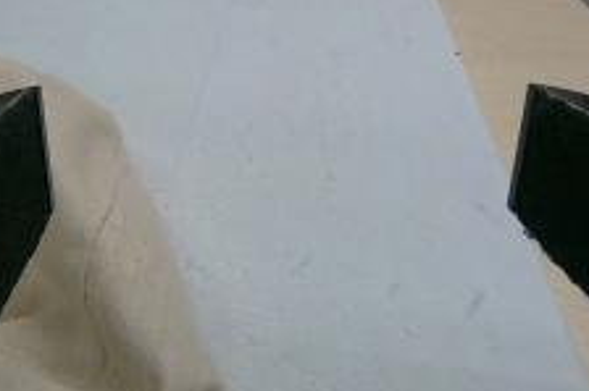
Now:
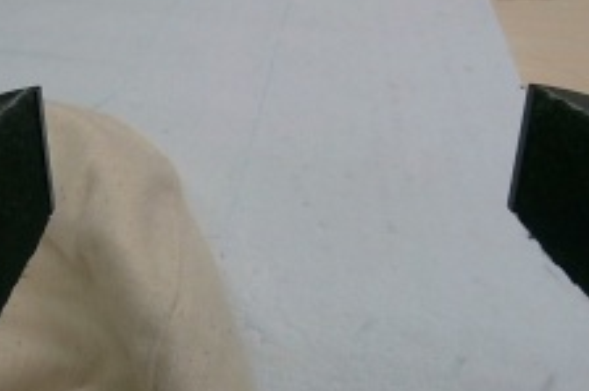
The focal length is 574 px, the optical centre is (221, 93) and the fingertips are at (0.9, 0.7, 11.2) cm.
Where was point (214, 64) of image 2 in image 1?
[161, 40]
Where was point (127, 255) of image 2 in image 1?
[66, 193]
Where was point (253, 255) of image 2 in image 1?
[196, 204]
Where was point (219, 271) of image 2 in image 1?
[162, 220]
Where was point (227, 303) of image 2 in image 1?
[169, 247]
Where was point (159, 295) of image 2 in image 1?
[94, 227]
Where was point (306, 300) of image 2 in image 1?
[247, 241]
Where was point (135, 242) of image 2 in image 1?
[70, 173]
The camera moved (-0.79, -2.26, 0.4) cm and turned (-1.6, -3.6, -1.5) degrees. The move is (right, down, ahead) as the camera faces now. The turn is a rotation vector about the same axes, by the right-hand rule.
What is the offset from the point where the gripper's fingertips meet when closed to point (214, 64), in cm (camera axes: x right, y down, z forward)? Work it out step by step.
Same point in image 1: (161, 40)
Lens distortion: small
With the camera's turn undone = (161, 40) rotated by (1.6, 3.6, 1.5) degrees = (199, 23)
Parallax in y = 23 − 64 = -41 px
Pixels from centre = 23 − 93 = -70 px
Depth = (focal length × move down − pixels from centre × move ahead) / parallax = (574 × (-2.26) − (-70) × 0.4) / (-41) = (-1297.24 − (-28)) / (-41) = -1269.24 / (-41) = 31.0 cm
Right of the camera = (x − centre x) × depth / focal length = (214 − 221) × 31.0 / 574 = -0.4 cm
Down from the camera = (y − centre y) × depth / focal length = (64 − 93) × 31.0 / 574 = -1.6 cm
Offset = (right, down, depth) − fingertips = (-0.4, -1.6, 31.0) − (0.9, 0.7, 11.2) = (-1.3, -2.3, 19.8) cm
If I closed now, would that point be between the fingertips? no
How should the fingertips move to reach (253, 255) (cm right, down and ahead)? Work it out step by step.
Same point in image 1: (196, 204)
Lens distortion: small
With the camera's turn undone = (196, 204) rotated by (1.6, 3.6, 1.5) degrees = (229, 187)
Parallax in y = 187 − 255 = -68 px
Pixels from centre = 187 − 93 = 94 px
Depth = (focal length × move down − pixels from centre × move ahead) / parallax = (574 × (-2.26) − 94 × 0.4) / (-68) = (-1297.24 − 37.6) / (-68) = -1334.84 / (-68) = 19.6 cm
Right of the camera = (x − centre x) × depth / focal length = (253 − 221) × 19.6 / 574 = 1.1 cm
Down from the camera = (y − centre y) × depth / focal length = (255 − 93) × 19.6 / 574 = 5.5 cm
Offset = (right, down, depth) − fingertips = (1.1, 5.5, 19.6) − (0.9, 0.7, 11.2) = (0.2, 4.8, 8.4) cm
If I closed now, would that point be between the fingertips? no
